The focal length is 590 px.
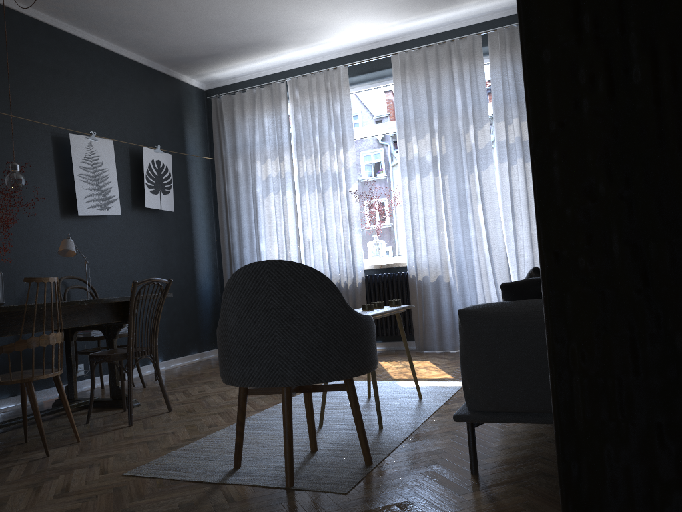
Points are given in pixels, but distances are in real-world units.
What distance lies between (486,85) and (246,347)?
4313 millimetres

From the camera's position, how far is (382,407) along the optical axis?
323 cm

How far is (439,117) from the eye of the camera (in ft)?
17.4

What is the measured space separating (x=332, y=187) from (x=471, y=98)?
153cm

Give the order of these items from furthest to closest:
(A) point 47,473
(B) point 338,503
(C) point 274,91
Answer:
1. (C) point 274,91
2. (A) point 47,473
3. (B) point 338,503

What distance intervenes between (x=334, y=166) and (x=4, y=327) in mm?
3384

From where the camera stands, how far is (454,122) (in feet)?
17.2

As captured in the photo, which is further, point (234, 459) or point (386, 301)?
point (386, 301)

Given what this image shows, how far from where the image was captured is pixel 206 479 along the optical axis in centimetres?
226

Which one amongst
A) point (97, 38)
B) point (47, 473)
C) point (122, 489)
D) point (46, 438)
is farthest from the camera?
point (97, 38)

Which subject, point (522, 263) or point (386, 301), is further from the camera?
point (386, 301)

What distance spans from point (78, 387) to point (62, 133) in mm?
2036

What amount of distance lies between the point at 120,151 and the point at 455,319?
11.1ft

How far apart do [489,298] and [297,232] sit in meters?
2.01

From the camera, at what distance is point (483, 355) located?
1985 mm

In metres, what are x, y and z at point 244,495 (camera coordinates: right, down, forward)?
(-0.34, 0.80, 2.06)

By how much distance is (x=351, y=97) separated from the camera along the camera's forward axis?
241 inches

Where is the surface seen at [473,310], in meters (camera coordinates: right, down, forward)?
(0.45, 0.15, 2.02)

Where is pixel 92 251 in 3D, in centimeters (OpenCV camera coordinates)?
(-209, -12, 495)

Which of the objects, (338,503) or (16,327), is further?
(16,327)

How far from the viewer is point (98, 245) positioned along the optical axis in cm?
503

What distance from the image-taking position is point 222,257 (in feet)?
20.6

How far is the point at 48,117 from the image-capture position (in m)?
4.67
